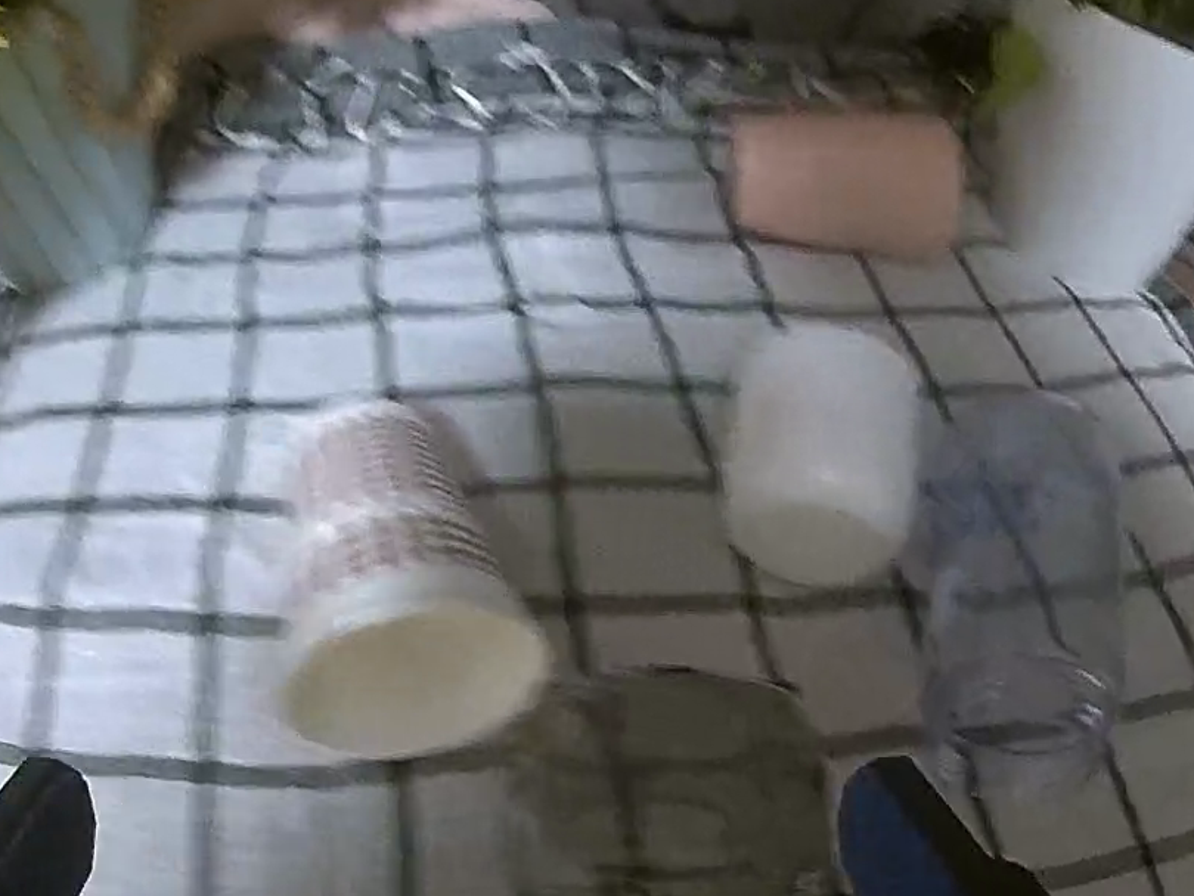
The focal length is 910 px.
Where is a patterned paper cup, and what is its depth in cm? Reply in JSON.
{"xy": [405, 654], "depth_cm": 23.2}
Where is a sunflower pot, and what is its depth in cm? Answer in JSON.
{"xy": [52, 155], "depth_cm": 36.3}
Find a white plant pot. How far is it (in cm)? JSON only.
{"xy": [1126, 135], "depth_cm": 31.9}
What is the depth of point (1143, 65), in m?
0.29
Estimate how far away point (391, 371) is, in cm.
37.2
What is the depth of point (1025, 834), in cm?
23.1
